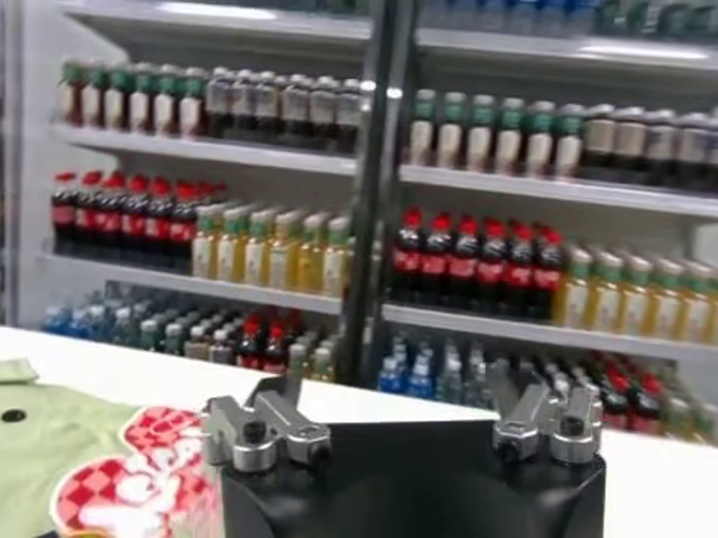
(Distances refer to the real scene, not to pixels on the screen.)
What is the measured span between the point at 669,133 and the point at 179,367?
3.887 ft

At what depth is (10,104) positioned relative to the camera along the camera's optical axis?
2017 millimetres

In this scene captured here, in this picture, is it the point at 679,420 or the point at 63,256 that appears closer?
the point at 679,420

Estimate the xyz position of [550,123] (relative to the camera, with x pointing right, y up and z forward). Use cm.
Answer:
(47.5, 35.9, 117.5)

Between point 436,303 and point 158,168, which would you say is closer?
point 436,303

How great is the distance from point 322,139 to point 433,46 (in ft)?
1.190

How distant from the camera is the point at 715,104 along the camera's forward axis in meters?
1.325

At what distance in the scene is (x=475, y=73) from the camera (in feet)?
4.476

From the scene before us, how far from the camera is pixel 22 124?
2.066 metres

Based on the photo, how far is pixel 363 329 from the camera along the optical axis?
1.176 metres

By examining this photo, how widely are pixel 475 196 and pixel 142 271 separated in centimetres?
96.3

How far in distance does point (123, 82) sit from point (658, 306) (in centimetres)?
150.7

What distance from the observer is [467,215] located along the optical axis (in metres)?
1.396

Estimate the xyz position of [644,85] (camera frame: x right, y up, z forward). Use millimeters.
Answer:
(777, 499, 1275)

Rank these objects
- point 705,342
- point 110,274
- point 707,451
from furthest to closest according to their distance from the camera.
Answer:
point 110,274
point 705,342
point 707,451

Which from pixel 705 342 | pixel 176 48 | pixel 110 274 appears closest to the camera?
pixel 705 342

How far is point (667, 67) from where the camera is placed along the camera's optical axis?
1136mm

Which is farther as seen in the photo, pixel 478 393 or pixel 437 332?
pixel 437 332

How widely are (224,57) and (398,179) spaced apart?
29.70 inches

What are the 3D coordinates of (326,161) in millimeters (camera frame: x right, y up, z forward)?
(-79, 270, 1234)

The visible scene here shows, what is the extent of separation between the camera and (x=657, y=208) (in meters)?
1.112

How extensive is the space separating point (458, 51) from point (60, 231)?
119.5 cm

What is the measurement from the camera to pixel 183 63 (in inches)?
62.98
